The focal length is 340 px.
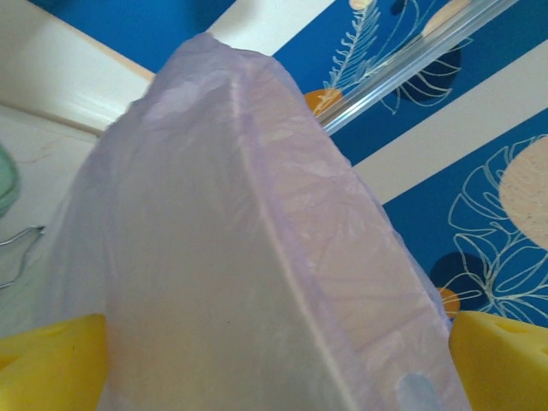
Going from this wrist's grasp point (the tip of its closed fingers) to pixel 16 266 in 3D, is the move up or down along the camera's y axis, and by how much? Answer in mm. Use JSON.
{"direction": "down", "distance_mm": 24}

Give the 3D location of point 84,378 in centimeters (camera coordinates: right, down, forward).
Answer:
(-4.7, 4.3, 8.2)

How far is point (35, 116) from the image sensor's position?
1.441 feet

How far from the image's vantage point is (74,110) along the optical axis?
0.48 m

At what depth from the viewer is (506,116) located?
0.64m

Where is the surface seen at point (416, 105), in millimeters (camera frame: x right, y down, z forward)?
(306, -213, 720)

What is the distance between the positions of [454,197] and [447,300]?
20.4cm

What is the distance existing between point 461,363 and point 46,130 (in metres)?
0.52

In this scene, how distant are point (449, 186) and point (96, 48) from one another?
2.136ft

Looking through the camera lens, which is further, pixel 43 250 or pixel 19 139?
pixel 19 139

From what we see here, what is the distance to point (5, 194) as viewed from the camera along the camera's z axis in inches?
10.09

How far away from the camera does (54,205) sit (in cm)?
38.8

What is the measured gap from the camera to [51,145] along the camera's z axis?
1.423ft

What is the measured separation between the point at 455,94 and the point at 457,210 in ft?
0.78

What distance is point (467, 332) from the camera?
8.6cm

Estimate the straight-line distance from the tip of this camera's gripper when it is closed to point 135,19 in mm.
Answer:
447

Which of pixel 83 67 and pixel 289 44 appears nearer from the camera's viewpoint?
pixel 83 67

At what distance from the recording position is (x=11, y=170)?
27.0 centimetres

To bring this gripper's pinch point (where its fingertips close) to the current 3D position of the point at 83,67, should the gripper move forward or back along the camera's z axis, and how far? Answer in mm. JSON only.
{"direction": "forward", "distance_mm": 341}

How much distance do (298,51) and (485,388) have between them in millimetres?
585

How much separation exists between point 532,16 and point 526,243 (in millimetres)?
429

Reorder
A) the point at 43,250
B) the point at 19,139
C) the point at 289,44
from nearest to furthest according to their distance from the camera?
1. the point at 43,250
2. the point at 19,139
3. the point at 289,44

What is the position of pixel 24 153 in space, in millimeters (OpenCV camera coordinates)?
(-296, -61, 395)

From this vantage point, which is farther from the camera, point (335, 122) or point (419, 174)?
point (335, 122)

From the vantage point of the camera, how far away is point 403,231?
705mm

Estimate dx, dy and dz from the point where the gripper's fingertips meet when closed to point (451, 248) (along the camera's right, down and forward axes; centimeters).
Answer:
(34.7, 5.1, 56.5)

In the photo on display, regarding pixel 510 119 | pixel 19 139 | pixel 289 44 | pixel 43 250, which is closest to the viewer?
pixel 43 250
